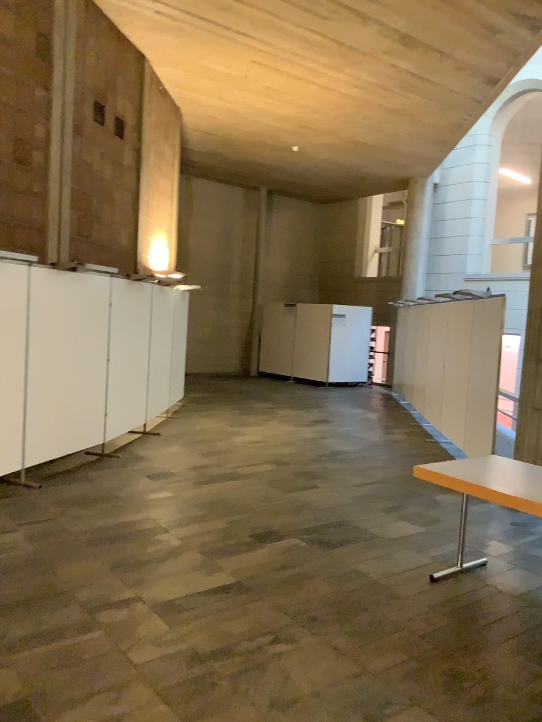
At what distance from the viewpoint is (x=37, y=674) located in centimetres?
261

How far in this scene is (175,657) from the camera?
9.19ft

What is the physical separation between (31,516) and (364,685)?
2.83 metres

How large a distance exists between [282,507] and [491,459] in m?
1.73

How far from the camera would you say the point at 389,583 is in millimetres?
3688

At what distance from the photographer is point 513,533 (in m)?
4.64

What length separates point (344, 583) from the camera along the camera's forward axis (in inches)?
144

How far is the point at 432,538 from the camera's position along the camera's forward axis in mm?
4434

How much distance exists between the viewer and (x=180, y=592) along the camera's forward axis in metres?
3.44

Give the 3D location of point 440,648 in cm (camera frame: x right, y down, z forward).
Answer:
(86, 148, 300)

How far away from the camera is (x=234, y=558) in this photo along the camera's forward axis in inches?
155

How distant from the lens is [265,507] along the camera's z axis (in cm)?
493

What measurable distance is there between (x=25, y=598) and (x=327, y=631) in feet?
5.40

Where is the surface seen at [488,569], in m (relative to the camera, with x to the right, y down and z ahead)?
(1.46, 1.45, 4.00)

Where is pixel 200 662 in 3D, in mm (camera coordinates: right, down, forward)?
(-321, 1433, 2768)
